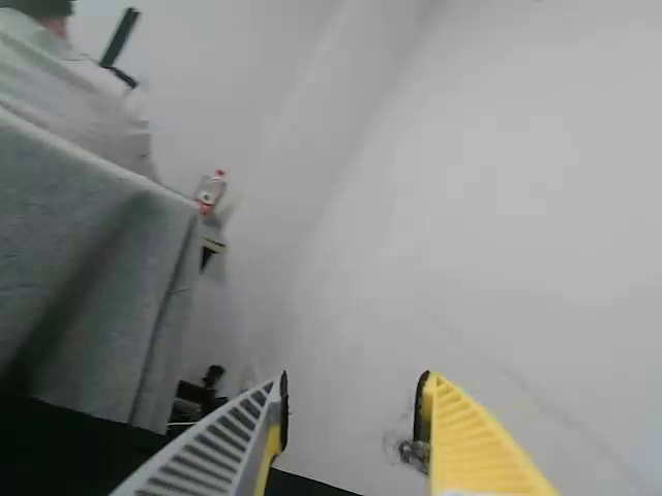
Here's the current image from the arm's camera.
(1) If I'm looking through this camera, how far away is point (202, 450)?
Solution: Around 8.5 cm.
